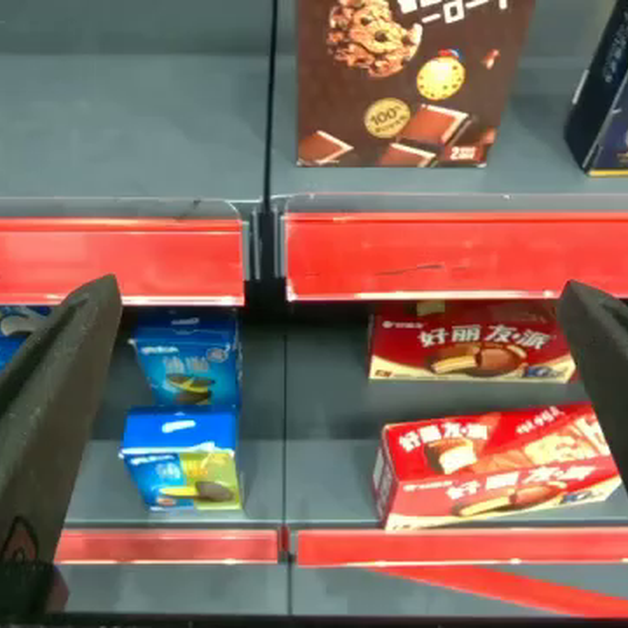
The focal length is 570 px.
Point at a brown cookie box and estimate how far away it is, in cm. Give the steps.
Pixel: (402, 79)
Edge pixels: (299, 83), (510, 83)
Size in pixels = 510 - 299 = 211 px
Real size ≈ 8.9 cm
Depth = focal length * real size / size in pixels = 570 * 8.9 / 211 = 24.0 cm
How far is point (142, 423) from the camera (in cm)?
49.1
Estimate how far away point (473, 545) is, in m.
0.566
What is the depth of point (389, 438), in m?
0.514
